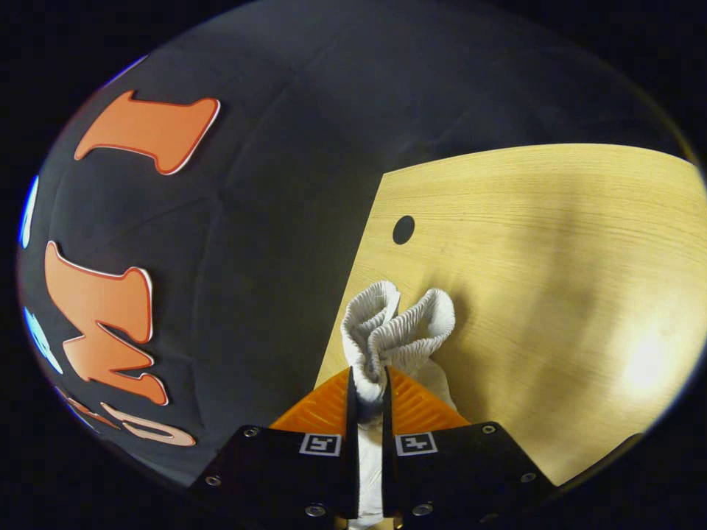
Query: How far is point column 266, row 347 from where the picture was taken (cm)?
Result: 42.5 cm.
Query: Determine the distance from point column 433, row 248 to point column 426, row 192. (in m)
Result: 0.120 m.
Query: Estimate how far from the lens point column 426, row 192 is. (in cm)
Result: 35.8 cm.
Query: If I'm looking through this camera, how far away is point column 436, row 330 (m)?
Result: 0.192 m.
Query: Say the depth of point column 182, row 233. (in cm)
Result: 29.4 cm.
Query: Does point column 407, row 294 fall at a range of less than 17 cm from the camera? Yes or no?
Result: No.
